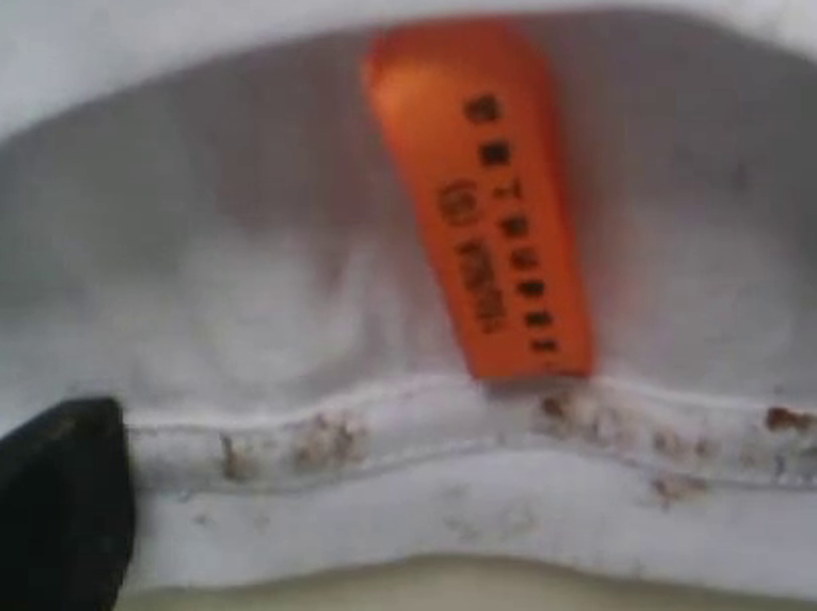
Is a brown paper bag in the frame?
no
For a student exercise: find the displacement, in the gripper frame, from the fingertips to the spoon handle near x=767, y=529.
I can't answer that: there isn't a spoon handle in the photo.
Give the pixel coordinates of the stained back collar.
x=532, y=451
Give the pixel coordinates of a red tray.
I can't spot any red tray.
